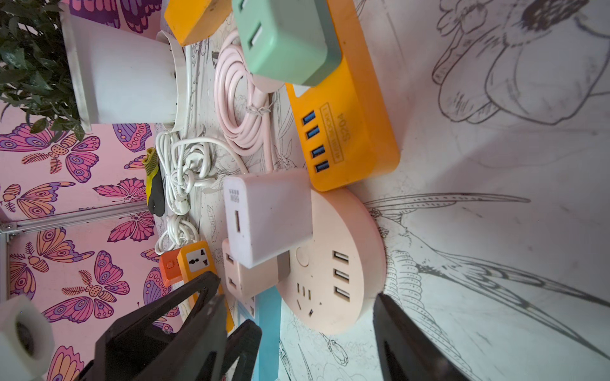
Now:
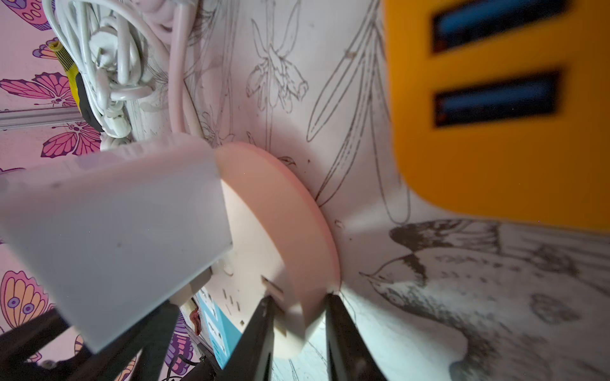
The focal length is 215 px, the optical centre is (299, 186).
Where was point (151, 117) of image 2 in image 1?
[209, 197]
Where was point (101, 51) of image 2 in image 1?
[191, 162]
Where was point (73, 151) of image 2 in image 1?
[131, 236]
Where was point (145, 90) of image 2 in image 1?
[212, 179]
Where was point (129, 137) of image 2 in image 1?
[186, 214]
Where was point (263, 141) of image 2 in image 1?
hidden
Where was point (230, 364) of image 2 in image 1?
on the gripper
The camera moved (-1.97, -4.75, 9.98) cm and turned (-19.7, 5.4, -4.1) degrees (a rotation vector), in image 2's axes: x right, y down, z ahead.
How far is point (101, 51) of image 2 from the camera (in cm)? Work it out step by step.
Same point in image 1: (191, 162)
Lens distortion: small, but non-square pixels can throw off triangulation
Depth by eye ≈ 19.1 cm
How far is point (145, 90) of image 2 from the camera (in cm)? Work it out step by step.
Same point in image 1: (212, 179)
Lens distortion: small
Without the rotation = (212, 179) rotated by (19.7, -5.4, 4.1) degrees = (182, 91)
Disparity in x = 182 − 145 = 37 px
Pixels from centre = 182 − 299 = -117 px
Depth = (focal length × move right − pixels from centre × move ahead) / disparity = (215 × (-1.97) − (-117) × 9.98) / 37 = (-423.55 − (-1167.66)) / 37 = 744.11 / 37 = 20.1 cm
